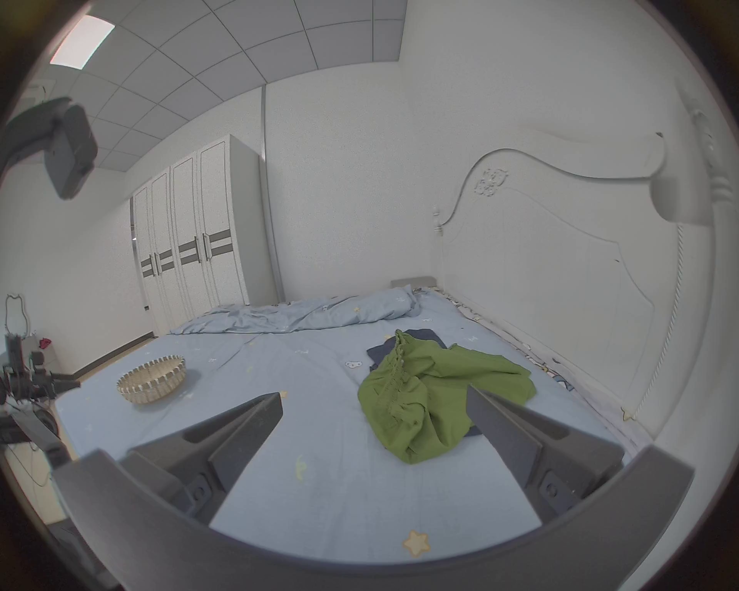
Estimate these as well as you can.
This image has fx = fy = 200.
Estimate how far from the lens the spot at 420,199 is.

1779 millimeters

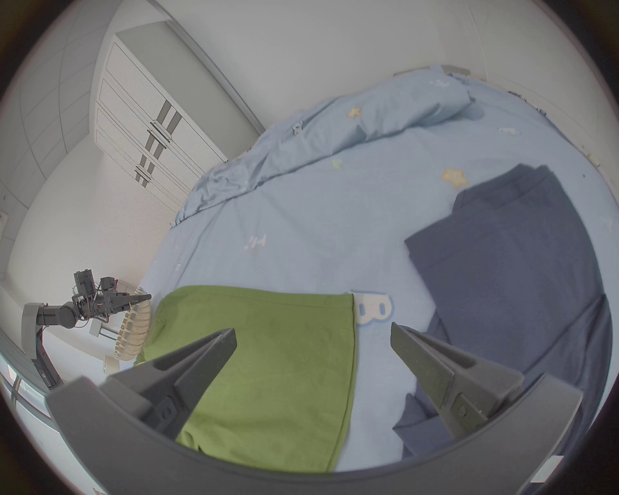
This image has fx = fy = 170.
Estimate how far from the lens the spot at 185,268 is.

437 millimeters

